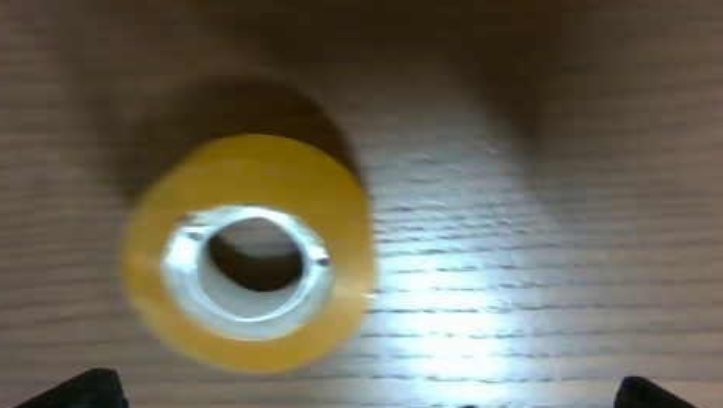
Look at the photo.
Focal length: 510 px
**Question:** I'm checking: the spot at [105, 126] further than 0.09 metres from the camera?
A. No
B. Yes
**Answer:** B.

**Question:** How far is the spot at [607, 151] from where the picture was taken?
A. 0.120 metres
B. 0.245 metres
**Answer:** A.

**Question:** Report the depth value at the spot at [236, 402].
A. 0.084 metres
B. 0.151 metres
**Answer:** B.

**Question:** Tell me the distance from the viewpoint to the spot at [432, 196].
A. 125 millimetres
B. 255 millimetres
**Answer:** A.

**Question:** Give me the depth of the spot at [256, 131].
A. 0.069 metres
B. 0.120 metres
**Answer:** B.

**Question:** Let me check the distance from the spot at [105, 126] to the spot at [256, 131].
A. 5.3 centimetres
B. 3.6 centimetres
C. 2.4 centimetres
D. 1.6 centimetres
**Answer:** B.

